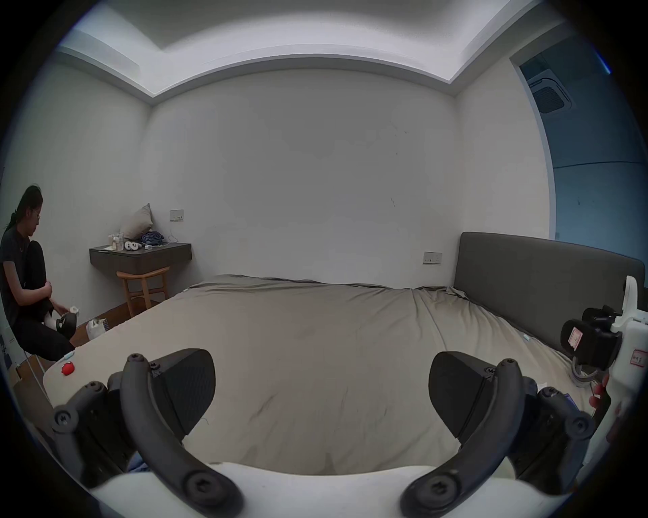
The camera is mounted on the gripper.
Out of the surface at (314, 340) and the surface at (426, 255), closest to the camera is the surface at (314, 340).
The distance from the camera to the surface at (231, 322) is 0.74 m.
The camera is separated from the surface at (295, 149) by 1.28 m.
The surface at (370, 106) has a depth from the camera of 1.20 m.
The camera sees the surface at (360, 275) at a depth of 1.44 m.
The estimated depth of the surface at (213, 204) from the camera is 1.35 m.
